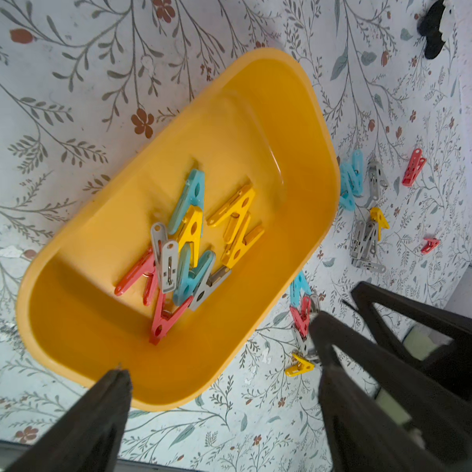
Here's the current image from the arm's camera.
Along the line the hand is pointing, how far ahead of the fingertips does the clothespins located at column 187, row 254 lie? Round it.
14 cm
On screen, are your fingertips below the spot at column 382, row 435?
no
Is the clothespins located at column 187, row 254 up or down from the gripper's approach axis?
down
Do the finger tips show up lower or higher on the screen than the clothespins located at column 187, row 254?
lower
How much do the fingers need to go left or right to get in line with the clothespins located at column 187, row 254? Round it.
4 cm to the left
